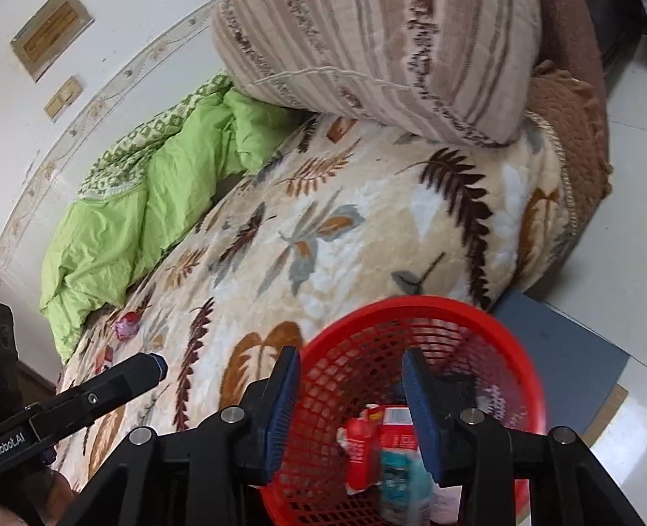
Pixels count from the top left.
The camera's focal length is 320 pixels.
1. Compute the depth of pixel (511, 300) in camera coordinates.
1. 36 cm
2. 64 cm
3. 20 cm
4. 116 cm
1
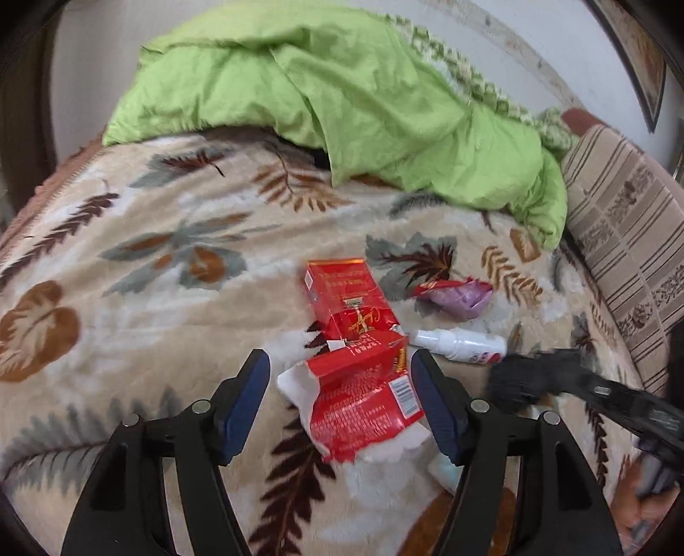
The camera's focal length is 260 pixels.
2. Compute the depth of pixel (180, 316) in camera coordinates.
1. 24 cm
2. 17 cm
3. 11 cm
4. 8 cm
2
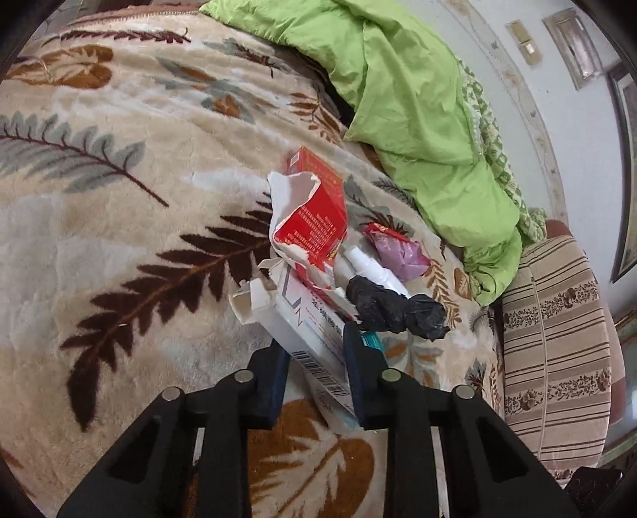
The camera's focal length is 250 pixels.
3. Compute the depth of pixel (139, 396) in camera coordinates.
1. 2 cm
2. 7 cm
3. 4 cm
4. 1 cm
2
